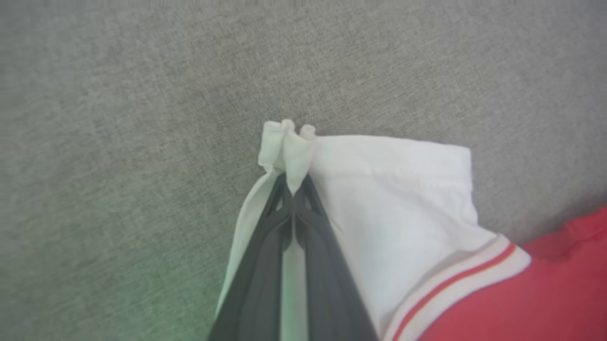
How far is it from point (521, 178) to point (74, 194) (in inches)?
8.02

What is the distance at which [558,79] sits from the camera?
126 millimetres

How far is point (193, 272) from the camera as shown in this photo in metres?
0.089

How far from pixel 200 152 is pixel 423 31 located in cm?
11.3

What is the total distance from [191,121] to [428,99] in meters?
0.104

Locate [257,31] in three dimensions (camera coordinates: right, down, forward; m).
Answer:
(-0.018, -0.053, 0.095)

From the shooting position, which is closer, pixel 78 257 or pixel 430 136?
pixel 78 257

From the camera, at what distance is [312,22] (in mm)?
99

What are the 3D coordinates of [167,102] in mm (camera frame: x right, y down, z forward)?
(-51, -22, 89)

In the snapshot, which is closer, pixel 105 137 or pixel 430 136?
pixel 105 137

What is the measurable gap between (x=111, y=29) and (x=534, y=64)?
0.668 ft

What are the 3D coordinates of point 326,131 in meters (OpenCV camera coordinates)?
(0.010, -0.012, 0.099)

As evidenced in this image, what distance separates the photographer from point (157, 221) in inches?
3.42

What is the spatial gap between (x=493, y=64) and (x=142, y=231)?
0.582 feet

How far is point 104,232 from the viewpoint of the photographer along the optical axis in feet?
0.274

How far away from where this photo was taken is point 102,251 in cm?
8.3

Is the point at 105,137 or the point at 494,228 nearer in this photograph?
the point at 105,137

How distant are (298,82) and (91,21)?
0.272 ft

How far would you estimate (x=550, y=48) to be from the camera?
12.5cm

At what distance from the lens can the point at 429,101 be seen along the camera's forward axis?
108 mm

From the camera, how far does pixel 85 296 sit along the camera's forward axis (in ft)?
0.269
